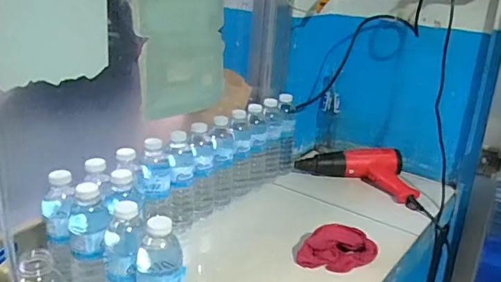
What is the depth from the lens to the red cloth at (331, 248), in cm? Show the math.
Edge pixels: (302, 242), (377, 254)
True size across the view: about 14.2 cm
Apparent size = sqrt((377 - 302)^2 + (254 - 242)^2) = 76 px
Focal length: about 490 px
Depth = focal length * true size / apparent size = 490 * 14.2 / 76 = 91.6 cm
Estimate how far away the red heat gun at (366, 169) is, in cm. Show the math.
Edge pixels: (300, 159), (418, 197)
True size across the view: about 30.5 cm
Apparent size = sqrt((418 - 300)^2 + (197 - 159)^2) = 124 px
Depth = focal length * true size / apparent size = 490 * 30.5 / 124 = 120.5 cm
